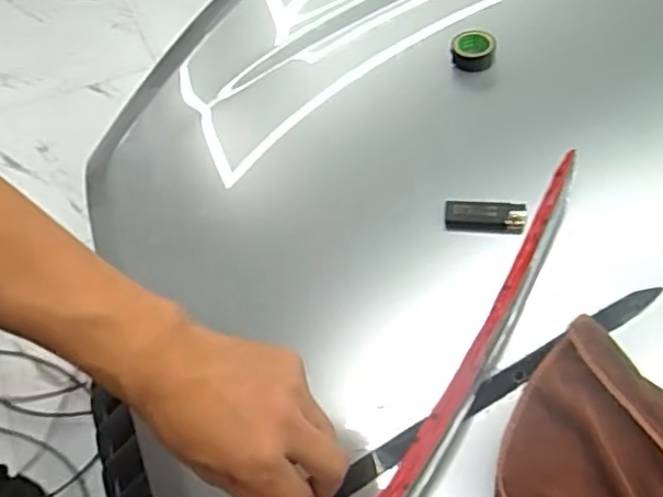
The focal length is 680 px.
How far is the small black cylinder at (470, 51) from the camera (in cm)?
71.6
